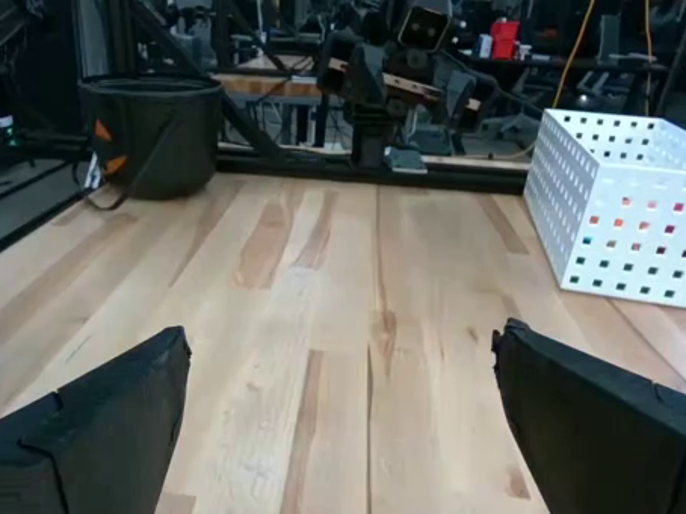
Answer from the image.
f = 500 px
| left or right the box at [658, 209] | Right. |
